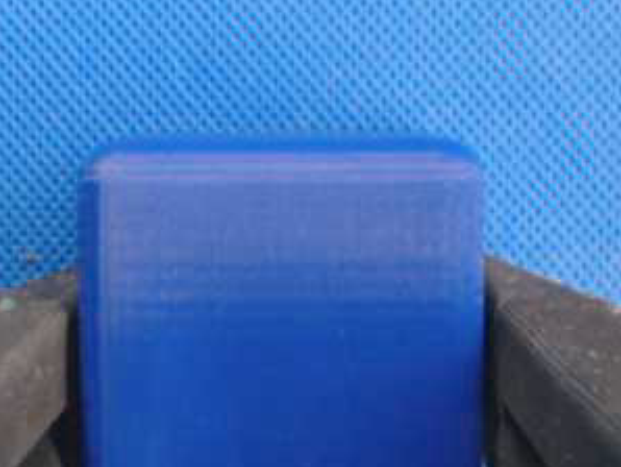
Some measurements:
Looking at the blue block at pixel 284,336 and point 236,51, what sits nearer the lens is the blue block at pixel 284,336.
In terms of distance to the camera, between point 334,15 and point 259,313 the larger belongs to point 334,15.
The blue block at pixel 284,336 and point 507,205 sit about 4.9 cm from each other.
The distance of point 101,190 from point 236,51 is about 4.3 cm.
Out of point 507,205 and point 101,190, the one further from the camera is point 507,205.
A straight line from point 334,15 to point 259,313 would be 5.1 cm long.
